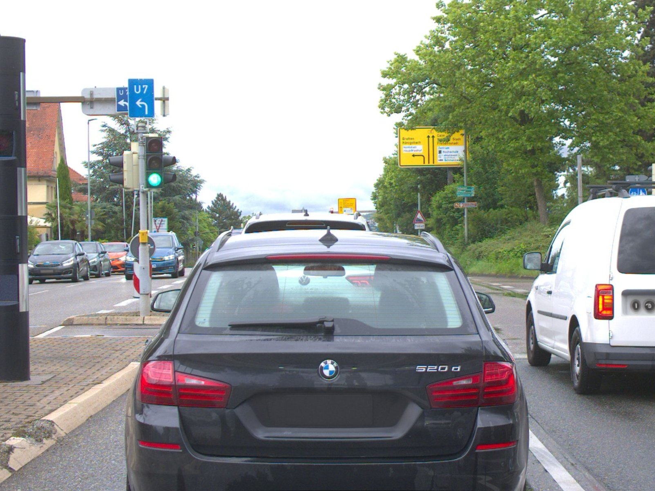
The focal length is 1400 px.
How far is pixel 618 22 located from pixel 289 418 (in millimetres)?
48287

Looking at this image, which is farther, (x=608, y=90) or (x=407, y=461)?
(x=608, y=90)

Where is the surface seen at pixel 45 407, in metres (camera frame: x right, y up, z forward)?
(-2.18, -1.24, 10.87)

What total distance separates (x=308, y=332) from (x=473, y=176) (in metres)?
59.3

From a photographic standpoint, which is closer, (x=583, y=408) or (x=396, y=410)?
(x=396, y=410)

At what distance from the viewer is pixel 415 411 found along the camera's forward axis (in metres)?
5.68

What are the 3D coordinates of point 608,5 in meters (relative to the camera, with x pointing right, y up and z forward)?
(10.33, 8.78, 51.33)

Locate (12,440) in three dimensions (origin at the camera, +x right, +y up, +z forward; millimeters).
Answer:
(-2053, -1257, 9169)

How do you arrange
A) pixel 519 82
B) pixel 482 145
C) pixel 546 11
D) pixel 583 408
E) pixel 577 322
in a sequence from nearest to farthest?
pixel 583 408
pixel 577 322
pixel 546 11
pixel 519 82
pixel 482 145

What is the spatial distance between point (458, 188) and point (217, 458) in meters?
61.3

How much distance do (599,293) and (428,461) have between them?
696cm

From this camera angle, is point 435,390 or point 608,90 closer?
point 435,390

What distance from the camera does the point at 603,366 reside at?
39.6ft

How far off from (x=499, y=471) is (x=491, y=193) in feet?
195

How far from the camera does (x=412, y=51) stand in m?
57.3

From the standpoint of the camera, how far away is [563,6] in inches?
2095

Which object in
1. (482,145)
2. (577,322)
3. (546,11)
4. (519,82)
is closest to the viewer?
(577,322)

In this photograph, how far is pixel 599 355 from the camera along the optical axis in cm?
1210

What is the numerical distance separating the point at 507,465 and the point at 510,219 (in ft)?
184

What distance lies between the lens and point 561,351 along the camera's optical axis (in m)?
14.0

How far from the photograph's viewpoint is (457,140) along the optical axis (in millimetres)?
70223

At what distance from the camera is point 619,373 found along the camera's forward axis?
1182 centimetres

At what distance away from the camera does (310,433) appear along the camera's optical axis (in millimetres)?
5712
